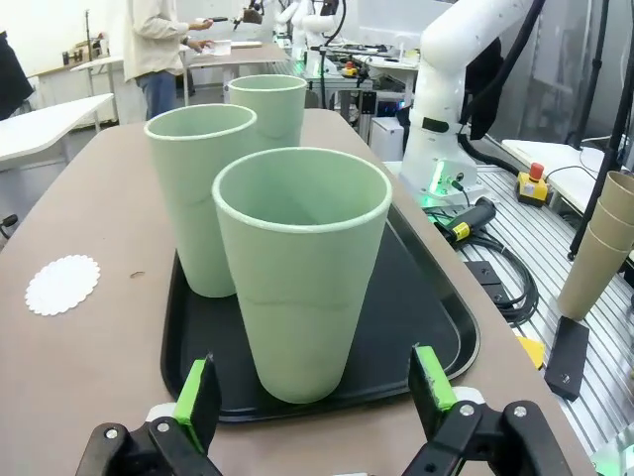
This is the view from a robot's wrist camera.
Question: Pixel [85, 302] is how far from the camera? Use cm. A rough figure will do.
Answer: 31 cm

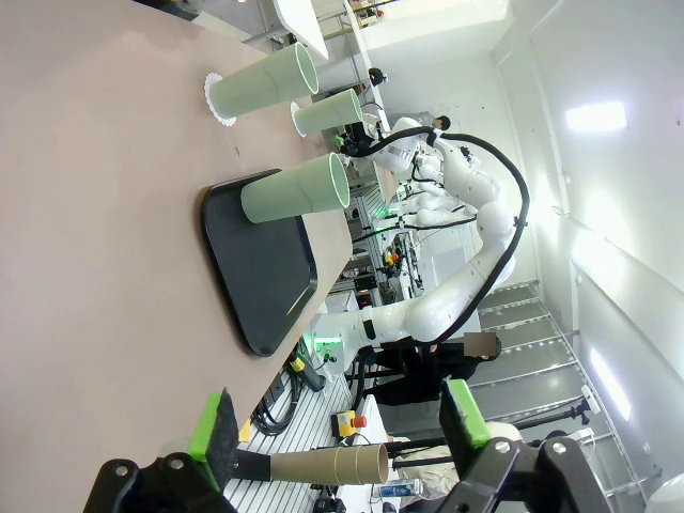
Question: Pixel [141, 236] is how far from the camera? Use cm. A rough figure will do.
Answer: 38 cm

